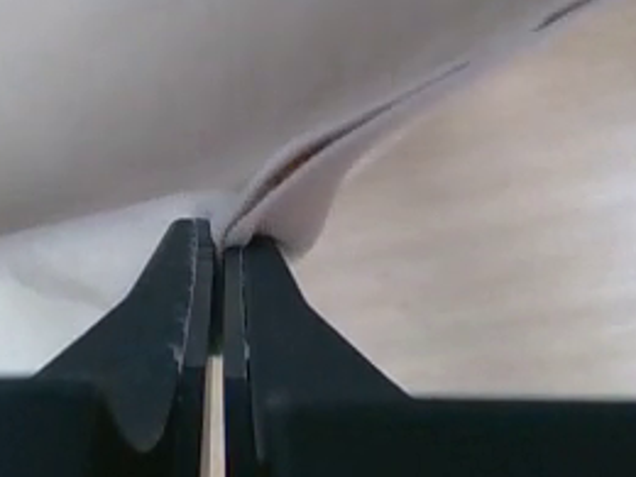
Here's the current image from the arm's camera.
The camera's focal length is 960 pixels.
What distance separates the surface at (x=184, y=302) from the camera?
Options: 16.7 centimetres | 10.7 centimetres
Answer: 10.7 centimetres
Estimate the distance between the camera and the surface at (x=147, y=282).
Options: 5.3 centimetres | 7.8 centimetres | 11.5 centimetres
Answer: 11.5 centimetres
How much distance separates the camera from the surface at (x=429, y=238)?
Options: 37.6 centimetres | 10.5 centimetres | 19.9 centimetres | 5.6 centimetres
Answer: 37.6 centimetres
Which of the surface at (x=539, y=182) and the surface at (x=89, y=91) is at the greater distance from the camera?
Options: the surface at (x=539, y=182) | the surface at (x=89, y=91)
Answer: the surface at (x=89, y=91)
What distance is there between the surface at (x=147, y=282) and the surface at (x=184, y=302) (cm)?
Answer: 0.9 centimetres.
